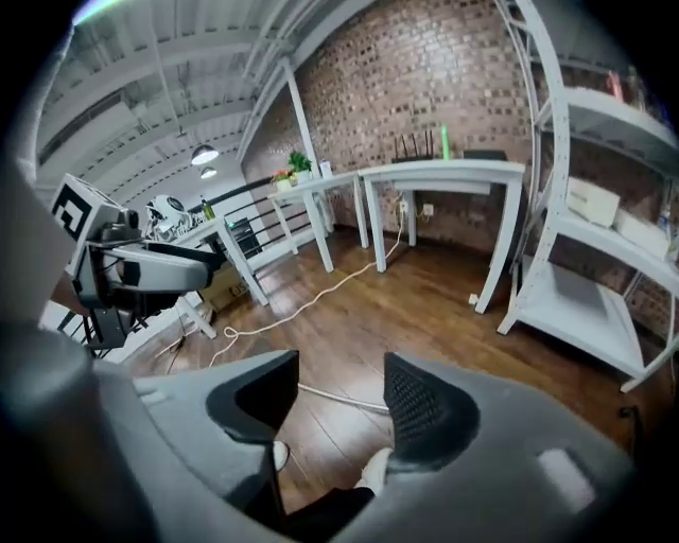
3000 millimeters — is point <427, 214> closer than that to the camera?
Yep

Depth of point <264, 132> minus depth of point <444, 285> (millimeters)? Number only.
1522

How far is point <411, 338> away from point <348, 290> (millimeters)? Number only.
564

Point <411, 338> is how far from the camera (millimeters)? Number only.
736

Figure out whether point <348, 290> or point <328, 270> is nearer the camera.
point <348, 290>

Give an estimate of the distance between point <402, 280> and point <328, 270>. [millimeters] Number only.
644

